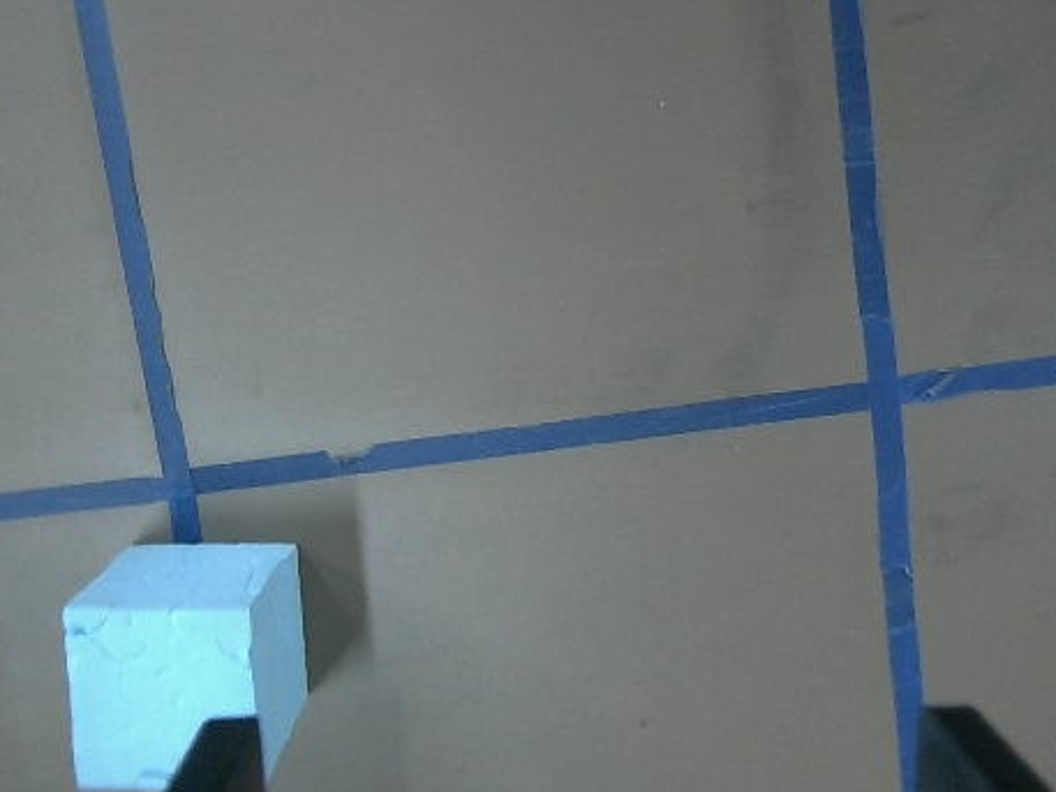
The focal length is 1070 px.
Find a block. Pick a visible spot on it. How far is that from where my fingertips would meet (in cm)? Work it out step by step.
Where the fingertips would meet: pixel (582, 735), depth ≈ 16.0 cm
Block: pixel (183, 638), depth ≈ 32.4 cm
Ahead = object depth - fingertip depth = 32.4 - 16.0 = 16.4 cm
Right of the fingertips ≈ -10.8 cm
Down from the fingertips ≈ 3.0 cm
Distance = √(ahead² + right² + down²) = √(16.4² + (-10.8)² + 3.0²) = 19.9 cm
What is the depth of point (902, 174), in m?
0.346
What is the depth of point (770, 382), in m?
0.359
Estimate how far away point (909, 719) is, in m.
0.375
